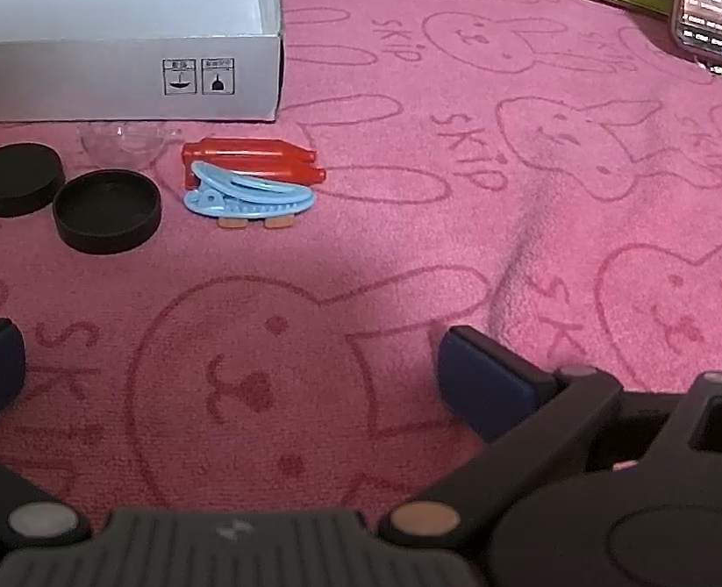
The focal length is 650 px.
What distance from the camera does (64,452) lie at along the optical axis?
0.440 ft

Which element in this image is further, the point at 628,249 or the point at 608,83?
the point at 608,83

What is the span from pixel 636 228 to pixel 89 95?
0.682 feet

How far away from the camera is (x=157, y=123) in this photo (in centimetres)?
23.2

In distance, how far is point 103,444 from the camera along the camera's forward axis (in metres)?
0.138

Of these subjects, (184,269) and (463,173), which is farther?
(463,173)

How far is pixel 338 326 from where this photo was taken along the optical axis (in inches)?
6.89

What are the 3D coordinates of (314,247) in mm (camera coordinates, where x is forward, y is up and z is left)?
(197, 14, 14)

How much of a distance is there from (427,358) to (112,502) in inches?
3.37

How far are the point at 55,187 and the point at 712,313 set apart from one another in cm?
21.9

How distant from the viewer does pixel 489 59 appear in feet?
1.046

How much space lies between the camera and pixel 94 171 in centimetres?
20.7

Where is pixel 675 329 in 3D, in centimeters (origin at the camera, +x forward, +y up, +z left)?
(18.9, -1.5, -9.9)

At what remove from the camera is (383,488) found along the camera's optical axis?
0.467 feet

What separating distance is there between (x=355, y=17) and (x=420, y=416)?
0.255 meters

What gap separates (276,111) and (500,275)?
107 mm

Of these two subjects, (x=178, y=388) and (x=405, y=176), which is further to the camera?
(x=405, y=176)

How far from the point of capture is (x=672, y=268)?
0.690 feet

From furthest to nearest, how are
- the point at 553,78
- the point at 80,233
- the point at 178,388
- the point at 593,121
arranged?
the point at 553,78 > the point at 593,121 > the point at 80,233 > the point at 178,388

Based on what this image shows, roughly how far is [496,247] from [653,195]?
8.4 centimetres

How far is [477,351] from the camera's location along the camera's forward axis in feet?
0.423

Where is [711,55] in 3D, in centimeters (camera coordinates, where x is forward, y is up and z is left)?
(34.9, 13.3, -22.6)

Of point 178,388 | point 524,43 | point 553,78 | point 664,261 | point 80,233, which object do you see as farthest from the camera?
point 524,43
